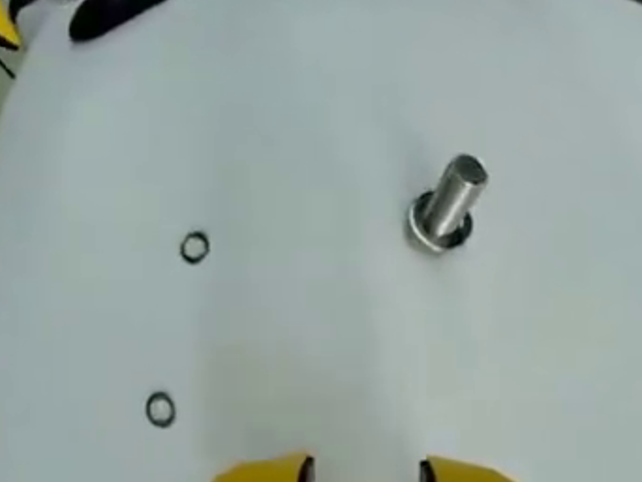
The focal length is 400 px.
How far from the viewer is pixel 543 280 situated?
8.40 inches

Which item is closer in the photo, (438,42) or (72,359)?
(72,359)

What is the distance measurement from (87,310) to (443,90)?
28.0 cm

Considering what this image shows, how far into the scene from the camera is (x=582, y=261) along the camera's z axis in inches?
8.62

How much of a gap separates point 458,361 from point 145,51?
1.091 feet

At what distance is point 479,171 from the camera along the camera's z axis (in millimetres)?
161

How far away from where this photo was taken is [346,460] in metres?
0.17

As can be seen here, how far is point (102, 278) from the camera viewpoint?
0.21m

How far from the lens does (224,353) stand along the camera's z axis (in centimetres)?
19.5

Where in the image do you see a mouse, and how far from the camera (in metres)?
(121, 8), 0.295 metres

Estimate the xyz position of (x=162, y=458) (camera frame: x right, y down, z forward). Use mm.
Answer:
(-85, 109, 172)

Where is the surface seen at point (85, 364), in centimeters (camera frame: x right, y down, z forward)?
(-13.6, 6.6, 19.1)

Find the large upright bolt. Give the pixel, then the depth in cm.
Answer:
(447,201), 17.8 cm

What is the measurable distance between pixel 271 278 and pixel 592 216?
22.0cm

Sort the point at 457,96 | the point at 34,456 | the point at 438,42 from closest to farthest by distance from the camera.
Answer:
the point at 34,456, the point at 457,96, the point at 438,42

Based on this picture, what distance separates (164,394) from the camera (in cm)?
18.6

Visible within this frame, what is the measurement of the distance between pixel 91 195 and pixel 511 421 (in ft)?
0.95

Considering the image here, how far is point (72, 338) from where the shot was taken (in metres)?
0.20

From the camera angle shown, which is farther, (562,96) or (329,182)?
(562,96)
